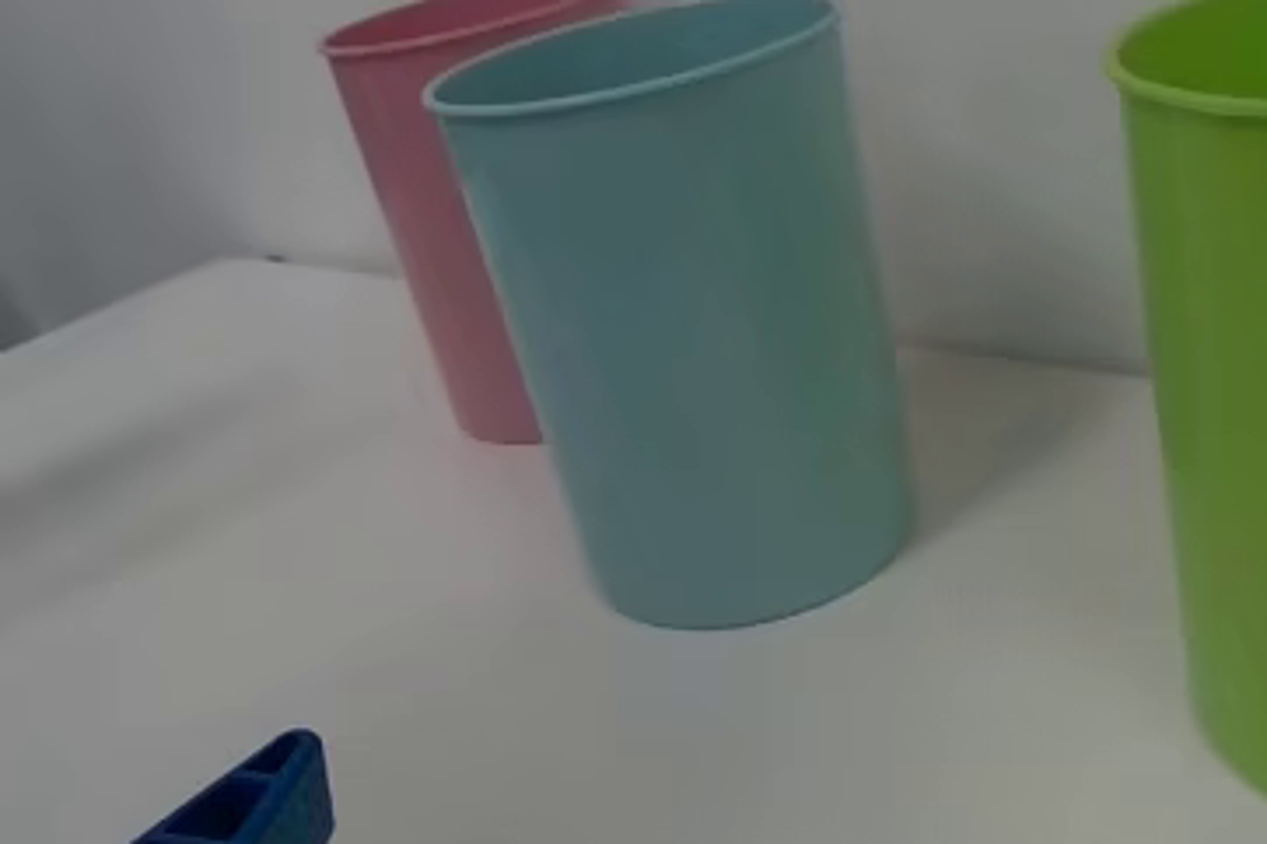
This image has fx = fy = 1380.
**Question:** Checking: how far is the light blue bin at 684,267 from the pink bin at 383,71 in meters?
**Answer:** 0.254

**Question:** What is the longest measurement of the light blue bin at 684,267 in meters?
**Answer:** 0.262

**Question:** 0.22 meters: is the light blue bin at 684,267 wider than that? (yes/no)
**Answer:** no

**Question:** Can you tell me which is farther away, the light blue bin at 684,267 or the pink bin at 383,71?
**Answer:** pink bin

